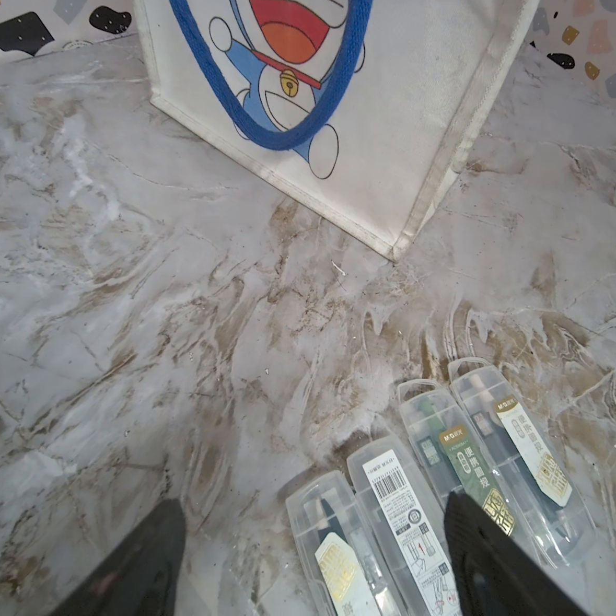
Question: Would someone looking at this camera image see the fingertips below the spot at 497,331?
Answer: Yes.

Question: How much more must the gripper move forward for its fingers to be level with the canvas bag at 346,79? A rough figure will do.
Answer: 0.19 m.

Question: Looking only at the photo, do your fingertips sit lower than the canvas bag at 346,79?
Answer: Yes.

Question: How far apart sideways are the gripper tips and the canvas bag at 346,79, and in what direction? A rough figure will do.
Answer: Right 0.02 m.

